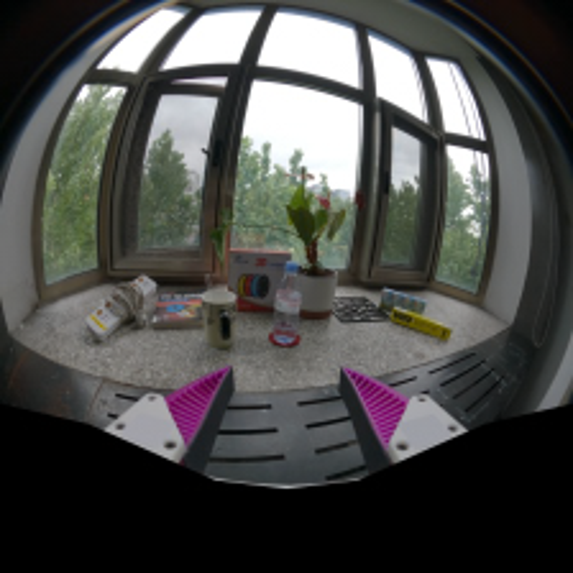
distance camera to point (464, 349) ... 0.583 m
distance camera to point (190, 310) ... 0.673 m
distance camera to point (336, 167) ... 1.032 m
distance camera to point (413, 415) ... 0.078 m
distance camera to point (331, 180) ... 1.050 m
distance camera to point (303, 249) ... 1.136 m
